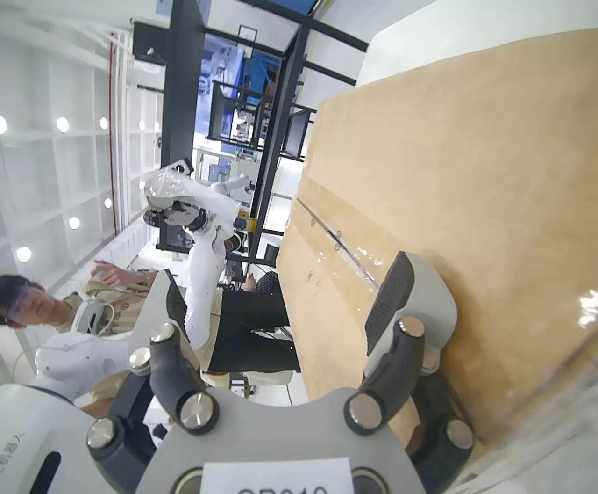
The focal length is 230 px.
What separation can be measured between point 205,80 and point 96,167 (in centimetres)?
325.0

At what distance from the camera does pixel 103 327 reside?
853mm

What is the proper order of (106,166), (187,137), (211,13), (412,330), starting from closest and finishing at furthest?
(412,330)
(187,137)
(211,13)
(106,166)

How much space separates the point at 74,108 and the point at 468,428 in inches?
221.79

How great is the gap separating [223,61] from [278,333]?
3314mm

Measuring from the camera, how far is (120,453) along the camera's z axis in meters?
0.06

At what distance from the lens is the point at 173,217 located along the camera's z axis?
1.536 ft

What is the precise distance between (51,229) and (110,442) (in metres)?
5.30

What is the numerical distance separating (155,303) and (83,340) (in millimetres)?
605

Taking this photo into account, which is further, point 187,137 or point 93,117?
point 93,117

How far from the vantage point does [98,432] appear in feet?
0.21

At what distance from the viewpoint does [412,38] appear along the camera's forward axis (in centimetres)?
35.5

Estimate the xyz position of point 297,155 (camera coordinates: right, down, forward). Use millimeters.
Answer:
(35, -688, 1565)

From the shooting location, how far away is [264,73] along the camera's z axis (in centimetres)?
279.1

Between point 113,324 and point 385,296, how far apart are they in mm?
1059

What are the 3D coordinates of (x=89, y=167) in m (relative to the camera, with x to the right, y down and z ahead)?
(-3.877, -1.691, 4.129)

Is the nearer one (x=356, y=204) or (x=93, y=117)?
(x=356, y=204)

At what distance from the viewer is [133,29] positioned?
8.845 feet

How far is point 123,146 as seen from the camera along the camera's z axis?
447.2cm

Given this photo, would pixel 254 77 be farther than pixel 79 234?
No

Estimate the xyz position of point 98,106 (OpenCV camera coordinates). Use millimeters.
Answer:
(-3652, -2835, 3968)

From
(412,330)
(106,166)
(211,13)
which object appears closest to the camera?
(412,330)

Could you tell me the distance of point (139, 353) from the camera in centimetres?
8.1
